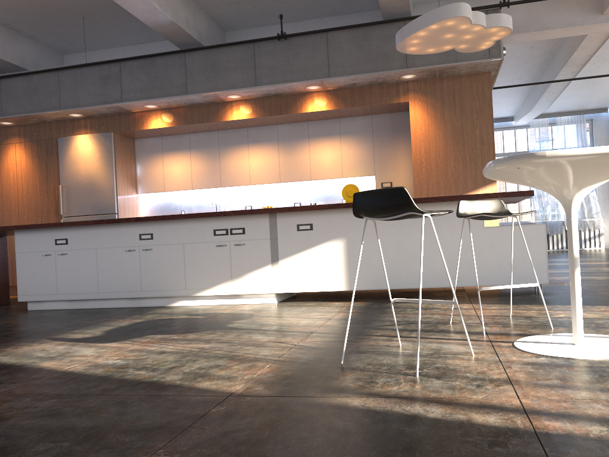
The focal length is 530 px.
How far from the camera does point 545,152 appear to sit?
2.33 metres

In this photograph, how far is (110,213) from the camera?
8.01 metres

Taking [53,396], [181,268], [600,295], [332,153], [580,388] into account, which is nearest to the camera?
[580,388]

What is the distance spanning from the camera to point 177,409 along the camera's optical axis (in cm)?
197

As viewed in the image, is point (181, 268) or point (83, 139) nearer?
point (181, 268)

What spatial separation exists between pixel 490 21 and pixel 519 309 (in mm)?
2972

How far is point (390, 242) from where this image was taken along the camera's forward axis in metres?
5.08

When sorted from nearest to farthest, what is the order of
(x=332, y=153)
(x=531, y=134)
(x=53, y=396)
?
(x=53, y=396), (x=332, y=153), (x=531, y=134)

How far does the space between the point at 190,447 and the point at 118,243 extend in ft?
14.9

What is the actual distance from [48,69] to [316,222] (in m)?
5.11

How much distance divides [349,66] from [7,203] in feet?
19.3

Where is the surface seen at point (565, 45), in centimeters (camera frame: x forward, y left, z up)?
(914, -413, 337)

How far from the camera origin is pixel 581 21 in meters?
7.19

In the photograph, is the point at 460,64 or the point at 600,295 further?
the point at 460,64

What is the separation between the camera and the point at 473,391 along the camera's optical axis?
200 cm

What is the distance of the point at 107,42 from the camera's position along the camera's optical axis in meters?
8.42

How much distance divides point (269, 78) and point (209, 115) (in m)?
1.23

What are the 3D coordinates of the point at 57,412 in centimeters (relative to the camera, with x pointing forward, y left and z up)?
(200, 102, -66)

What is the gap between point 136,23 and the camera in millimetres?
7777

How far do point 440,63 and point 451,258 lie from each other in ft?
9.40

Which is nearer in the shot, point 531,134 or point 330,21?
point 330,21

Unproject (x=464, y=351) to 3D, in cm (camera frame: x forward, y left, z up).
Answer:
(267, -70, -57)

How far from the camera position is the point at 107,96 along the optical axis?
7515 mm
